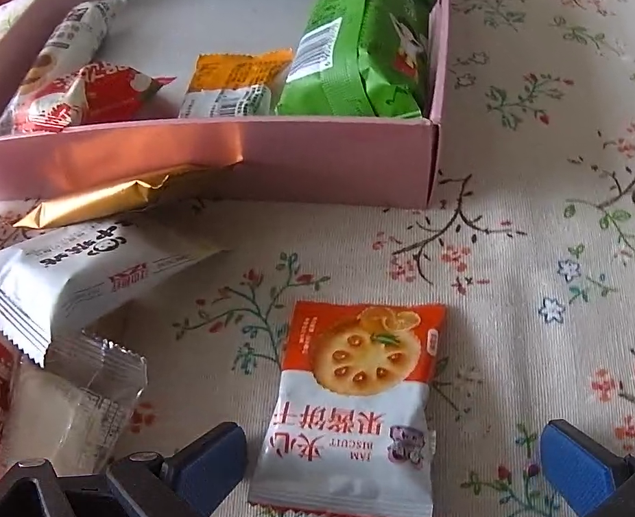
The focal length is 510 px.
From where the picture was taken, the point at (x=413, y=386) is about 14.7 cm away.
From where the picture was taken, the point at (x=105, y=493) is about 8.0 cm away.
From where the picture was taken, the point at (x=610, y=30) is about 24.3 cm away.
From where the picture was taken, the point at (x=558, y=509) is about 12.8 cm away.
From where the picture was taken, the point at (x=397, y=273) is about 18.0 cm away.
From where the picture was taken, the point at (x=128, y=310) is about 19.0 cm away.
